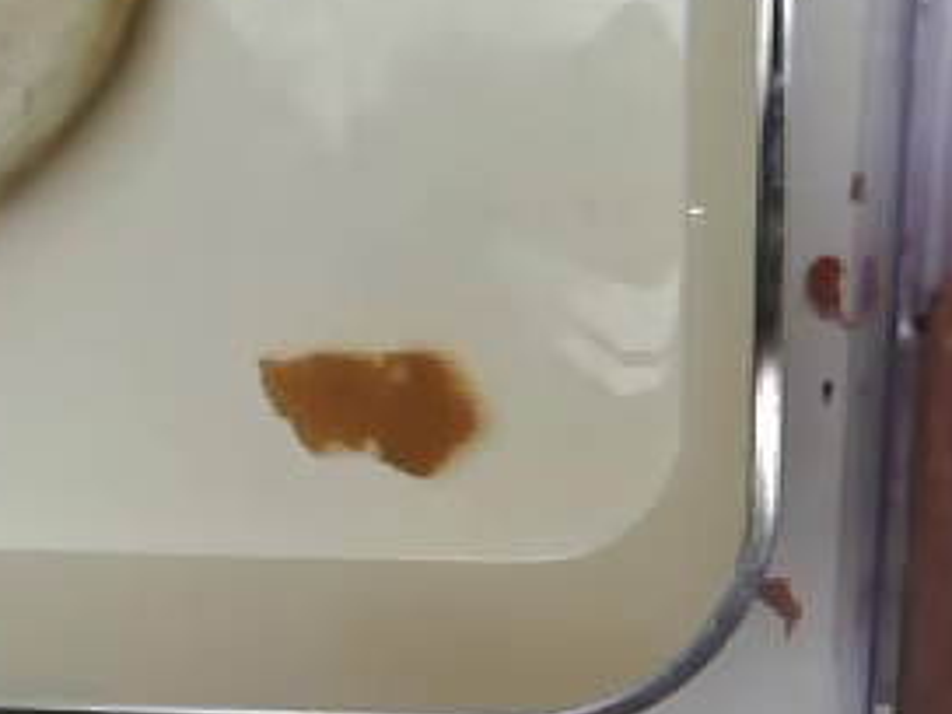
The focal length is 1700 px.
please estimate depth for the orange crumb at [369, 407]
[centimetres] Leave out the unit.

20.4

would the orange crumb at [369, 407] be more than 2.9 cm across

no

